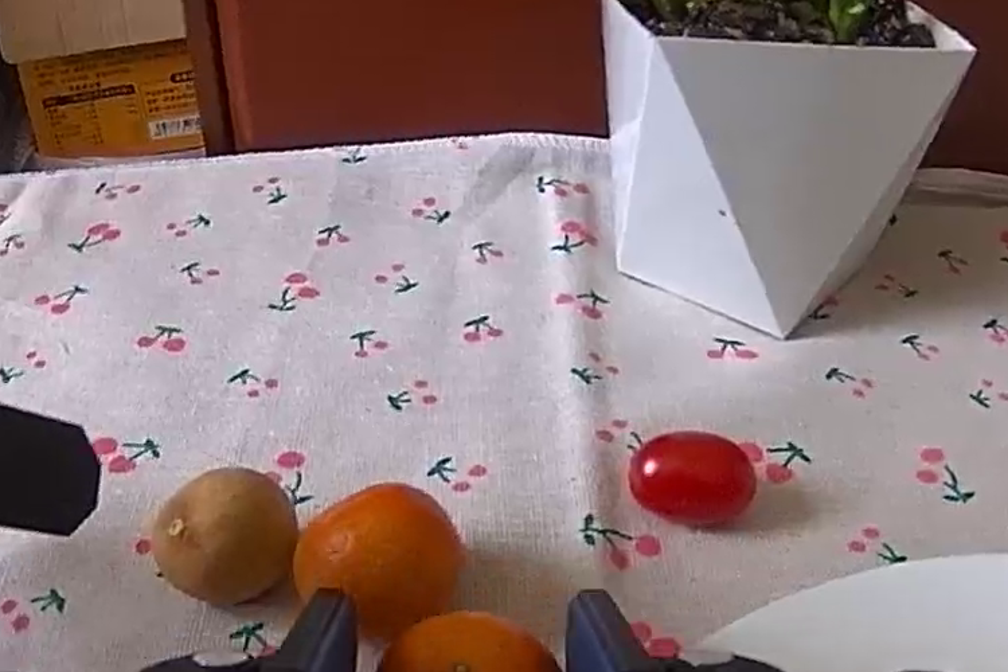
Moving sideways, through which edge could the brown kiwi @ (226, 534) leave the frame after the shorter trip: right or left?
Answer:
Left.
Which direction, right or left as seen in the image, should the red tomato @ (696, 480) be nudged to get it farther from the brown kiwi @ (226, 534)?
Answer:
Right.
